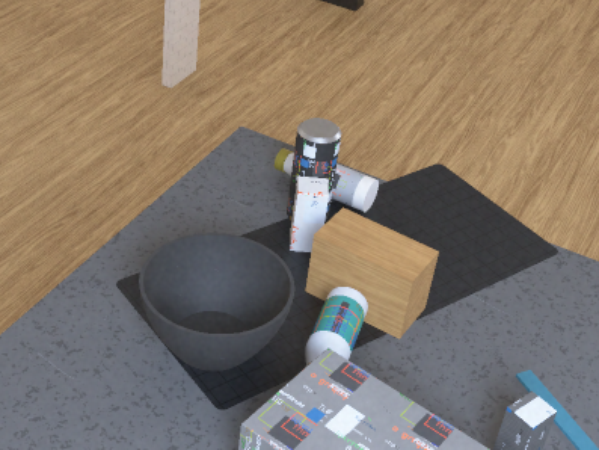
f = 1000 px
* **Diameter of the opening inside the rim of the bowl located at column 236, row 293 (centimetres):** 15.1
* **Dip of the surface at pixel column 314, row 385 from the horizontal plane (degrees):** 0
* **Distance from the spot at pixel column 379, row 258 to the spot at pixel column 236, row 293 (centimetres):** 16.2
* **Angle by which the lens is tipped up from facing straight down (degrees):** 52
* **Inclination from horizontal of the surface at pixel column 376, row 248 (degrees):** 0
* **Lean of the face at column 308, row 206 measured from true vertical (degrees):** 0
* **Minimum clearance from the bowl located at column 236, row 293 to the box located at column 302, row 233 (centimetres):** 10.2
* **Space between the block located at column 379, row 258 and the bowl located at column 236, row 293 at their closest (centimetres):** 5.7
